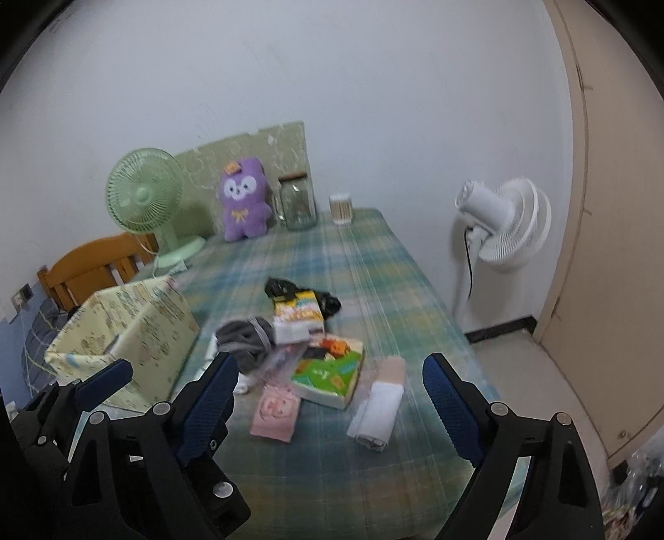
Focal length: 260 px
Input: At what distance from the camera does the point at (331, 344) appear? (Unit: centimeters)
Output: I'd say 25.2 centimeters.
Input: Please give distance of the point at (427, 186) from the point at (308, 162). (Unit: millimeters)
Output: That's roughly 361 millimeters.
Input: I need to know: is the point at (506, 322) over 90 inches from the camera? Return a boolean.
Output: False
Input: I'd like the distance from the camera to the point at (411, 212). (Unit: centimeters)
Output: It's roughly 74.2 centimeters from the lens.
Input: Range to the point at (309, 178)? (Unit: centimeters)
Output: Close to 67.5 centimeters.
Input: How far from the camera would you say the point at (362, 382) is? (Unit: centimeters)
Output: About 24.2 centimeters.
